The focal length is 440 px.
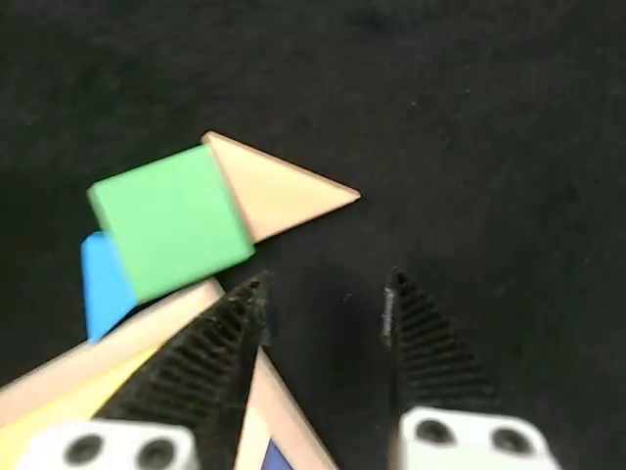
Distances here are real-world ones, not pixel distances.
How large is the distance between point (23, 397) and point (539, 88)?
0.208 metres

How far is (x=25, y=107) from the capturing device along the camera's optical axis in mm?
138

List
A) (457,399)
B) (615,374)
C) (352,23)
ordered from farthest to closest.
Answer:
(615,374) > (352,23) > (457,399)

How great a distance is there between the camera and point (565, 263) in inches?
6.56

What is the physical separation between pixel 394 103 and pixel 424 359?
3.44 inches

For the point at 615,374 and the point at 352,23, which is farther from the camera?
the point at 615,374

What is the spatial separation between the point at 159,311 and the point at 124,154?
54mm

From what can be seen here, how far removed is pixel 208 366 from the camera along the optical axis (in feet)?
0.305

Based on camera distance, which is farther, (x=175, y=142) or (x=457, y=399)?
(x=175, y=142)

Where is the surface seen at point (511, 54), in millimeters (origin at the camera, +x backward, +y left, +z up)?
(-146, -67, 57)

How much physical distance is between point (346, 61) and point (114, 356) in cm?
12.6

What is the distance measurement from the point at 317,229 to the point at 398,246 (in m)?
0.030

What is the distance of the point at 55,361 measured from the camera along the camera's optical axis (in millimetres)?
159

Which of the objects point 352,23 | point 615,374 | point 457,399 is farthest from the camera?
point 615,374

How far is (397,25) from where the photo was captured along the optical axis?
0.142 meters

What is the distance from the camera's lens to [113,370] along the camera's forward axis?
0.156 metres

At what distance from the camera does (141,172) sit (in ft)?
0.441

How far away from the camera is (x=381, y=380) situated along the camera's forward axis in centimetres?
17.2

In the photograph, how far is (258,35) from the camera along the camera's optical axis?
0.455 feet

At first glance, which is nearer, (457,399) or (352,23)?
(457,399)

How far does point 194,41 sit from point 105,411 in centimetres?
10.7

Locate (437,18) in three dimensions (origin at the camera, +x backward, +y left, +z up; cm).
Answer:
(-14.3, -4.2, 6.7)

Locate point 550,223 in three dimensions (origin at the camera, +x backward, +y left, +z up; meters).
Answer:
(-0.162, -0.088, 0.001)
